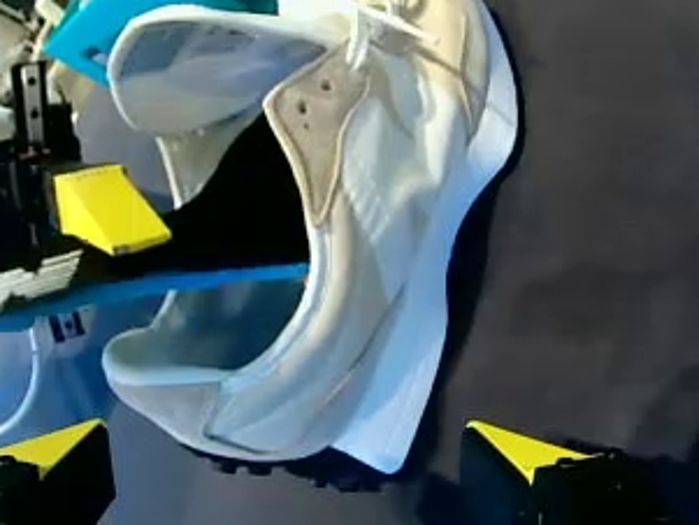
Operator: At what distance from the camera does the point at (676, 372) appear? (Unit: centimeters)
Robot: It's 14.8 cm away.
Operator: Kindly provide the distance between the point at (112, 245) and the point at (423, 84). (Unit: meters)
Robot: They're about 0.138 m apart.
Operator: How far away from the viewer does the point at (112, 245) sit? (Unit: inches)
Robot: 5.1 in or so.
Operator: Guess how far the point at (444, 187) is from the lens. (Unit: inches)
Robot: Roughly 7.8 in from the viewpoint.
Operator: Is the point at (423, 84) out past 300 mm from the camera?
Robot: no
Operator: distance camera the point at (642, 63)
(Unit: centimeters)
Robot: The point at (642, 63) sits about 18.9 cm away.
